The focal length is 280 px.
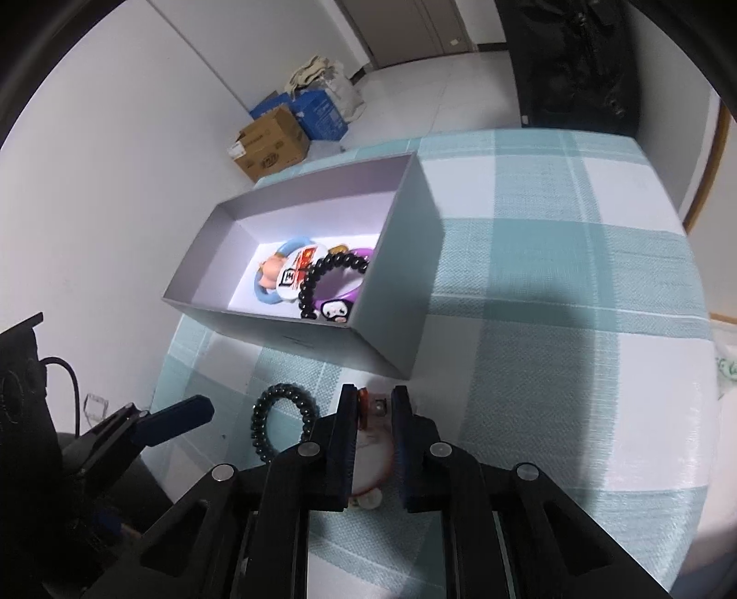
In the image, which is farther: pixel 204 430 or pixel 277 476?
pixel 204 430

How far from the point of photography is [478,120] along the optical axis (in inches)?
34.91

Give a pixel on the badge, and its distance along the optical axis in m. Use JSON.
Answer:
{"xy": [369, 466], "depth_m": 0.117}

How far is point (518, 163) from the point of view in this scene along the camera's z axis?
6.80 inches

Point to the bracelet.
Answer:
[284,423]

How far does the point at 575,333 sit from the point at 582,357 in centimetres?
1.3

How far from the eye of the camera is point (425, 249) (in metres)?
0.14

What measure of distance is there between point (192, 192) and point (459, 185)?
1.10 meters

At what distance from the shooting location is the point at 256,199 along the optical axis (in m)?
0.19

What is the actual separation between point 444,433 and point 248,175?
48.70 inches

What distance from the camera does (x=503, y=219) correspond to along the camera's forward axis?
0.519 ft

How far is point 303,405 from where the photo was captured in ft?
0.50

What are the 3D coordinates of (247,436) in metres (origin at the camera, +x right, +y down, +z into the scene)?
(-0.085, 0.077, 0.164)

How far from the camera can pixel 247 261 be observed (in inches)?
9.64

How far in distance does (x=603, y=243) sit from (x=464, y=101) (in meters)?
1.35

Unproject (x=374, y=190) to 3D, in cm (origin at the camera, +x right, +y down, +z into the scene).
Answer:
(-0.1, -7.6, 15.4)

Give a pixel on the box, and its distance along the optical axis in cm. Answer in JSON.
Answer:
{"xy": [392, 295], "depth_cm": 11.3}

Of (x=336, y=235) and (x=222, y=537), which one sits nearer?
(x=222, y=537)

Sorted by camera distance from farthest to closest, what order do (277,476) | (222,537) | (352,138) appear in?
(352,138), (277,476), (222,537)

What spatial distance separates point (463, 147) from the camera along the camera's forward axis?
0.672 feet
